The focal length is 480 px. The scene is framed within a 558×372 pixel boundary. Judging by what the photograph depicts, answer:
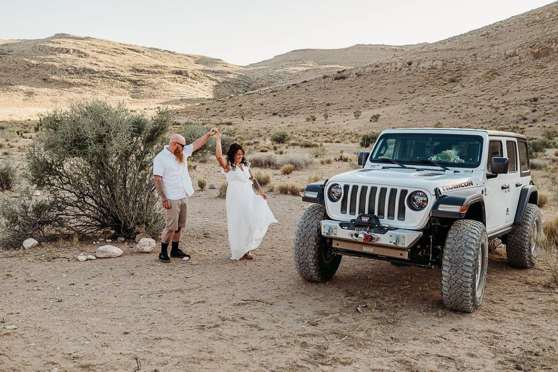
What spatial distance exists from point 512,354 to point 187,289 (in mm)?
3747

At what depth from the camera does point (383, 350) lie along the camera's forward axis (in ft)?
14.3

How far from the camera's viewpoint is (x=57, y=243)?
8.06m

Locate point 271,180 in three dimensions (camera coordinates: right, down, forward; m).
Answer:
(-0.26, -0.20, 17.28)

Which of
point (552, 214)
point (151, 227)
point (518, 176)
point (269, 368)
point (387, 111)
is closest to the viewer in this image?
point (269, 368)

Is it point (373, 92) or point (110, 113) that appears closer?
point (110, 113)

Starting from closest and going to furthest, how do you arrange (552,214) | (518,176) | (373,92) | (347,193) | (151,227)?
(347,193) → (518,176) → (151,227) → (552,214) → (373,92)

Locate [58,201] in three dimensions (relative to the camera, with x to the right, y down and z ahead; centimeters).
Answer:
(-382, 28, 829)

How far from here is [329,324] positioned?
499 cm

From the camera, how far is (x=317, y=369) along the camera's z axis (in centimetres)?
402

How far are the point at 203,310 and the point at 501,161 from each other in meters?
3.93

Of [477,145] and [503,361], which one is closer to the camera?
[503,361]

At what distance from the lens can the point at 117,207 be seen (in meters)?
8.43

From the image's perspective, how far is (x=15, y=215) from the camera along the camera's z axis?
8133 mm

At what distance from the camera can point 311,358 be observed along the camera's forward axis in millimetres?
4215

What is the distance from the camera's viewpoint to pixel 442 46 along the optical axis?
75.6 meters

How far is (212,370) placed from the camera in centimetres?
396

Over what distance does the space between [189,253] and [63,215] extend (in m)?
2.47

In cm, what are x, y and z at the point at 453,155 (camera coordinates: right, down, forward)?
(231, -40, 632)

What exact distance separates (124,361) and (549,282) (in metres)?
5.49

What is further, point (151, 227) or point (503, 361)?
point (151, 227)

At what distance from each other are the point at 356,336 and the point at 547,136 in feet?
111

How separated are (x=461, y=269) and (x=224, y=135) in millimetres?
28096
